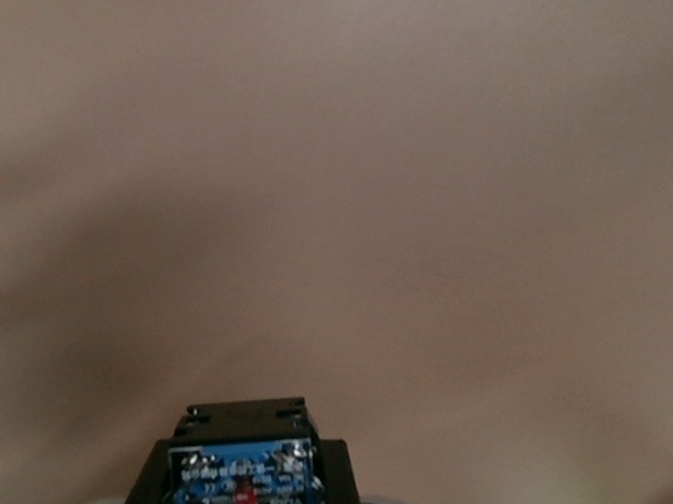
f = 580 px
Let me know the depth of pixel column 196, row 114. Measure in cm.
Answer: About 45.9 cm.
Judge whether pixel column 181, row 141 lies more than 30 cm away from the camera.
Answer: yes
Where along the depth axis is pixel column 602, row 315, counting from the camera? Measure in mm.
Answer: I'd estimate 555 mm.
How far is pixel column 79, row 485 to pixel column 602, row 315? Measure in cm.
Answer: Just about 52.4 cm.
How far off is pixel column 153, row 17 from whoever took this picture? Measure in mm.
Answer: Approximately 436 mm.
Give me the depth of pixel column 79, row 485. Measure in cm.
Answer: About 53.1 cm.
